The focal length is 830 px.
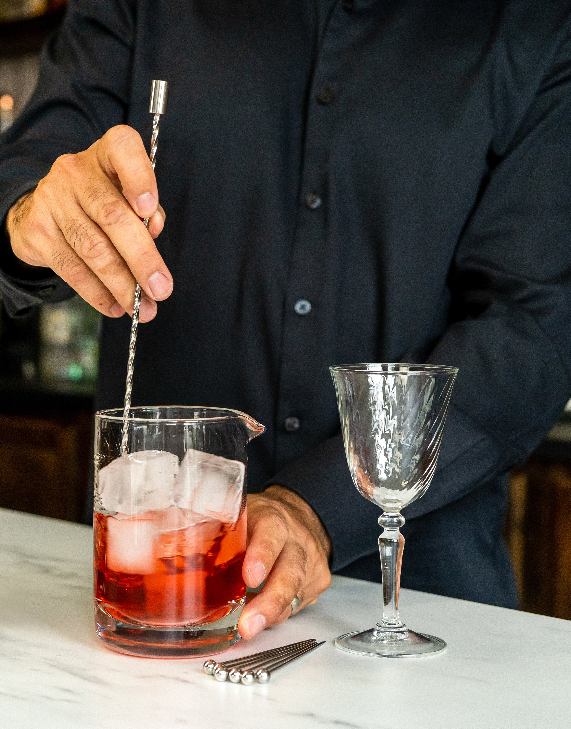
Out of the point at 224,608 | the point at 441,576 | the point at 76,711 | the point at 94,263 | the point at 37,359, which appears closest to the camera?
the point at 76,711

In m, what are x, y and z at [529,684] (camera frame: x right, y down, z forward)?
(0.18, 0.24, 0.61)

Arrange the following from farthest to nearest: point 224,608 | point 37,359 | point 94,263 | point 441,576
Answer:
point 37,359, point 441,576, point 94,263, point 224,608

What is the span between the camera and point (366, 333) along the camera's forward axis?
1.19 metres

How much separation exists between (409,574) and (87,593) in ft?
1.62

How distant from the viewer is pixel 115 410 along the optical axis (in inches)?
27.3

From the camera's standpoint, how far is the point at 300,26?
1.21 metres

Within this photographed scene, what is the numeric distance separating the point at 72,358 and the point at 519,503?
1.76 metres

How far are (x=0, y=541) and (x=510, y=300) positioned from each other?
2.35ft

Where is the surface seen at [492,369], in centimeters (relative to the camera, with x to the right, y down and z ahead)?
(26, 1, 103)

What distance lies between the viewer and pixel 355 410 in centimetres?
68

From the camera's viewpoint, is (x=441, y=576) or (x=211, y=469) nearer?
(x=211, y=469)

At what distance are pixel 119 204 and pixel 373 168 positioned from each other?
510mm

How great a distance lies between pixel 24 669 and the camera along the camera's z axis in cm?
62

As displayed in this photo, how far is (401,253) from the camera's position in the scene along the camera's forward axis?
1.16 metres

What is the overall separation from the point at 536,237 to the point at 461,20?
33 cm

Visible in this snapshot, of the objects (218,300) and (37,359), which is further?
(37,359)

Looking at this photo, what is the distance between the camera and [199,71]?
121 centimetres

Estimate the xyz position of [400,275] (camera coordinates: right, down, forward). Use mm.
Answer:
(161, -124, 1158)

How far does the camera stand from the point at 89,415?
8.69ft

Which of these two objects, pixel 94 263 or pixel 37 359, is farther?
pixel 37 359

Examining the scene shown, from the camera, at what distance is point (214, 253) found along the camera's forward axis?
1.22 meters

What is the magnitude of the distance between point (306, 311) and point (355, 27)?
1.35 feet
